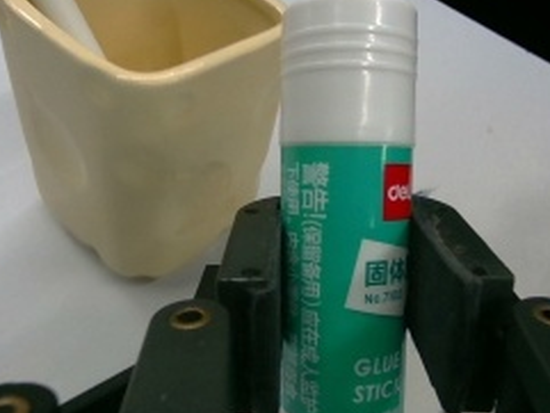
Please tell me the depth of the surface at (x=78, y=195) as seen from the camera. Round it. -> I'd say 8 in.
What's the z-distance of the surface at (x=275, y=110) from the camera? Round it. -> The depth is 8 in.
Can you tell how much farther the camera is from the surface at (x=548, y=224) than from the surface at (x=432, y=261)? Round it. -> It's 9 in farther away.
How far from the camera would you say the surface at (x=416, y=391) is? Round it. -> It's about 8 in away.
